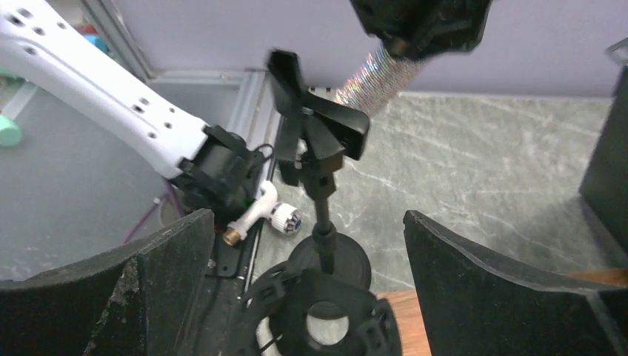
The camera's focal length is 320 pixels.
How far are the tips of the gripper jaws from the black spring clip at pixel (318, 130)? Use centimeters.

4

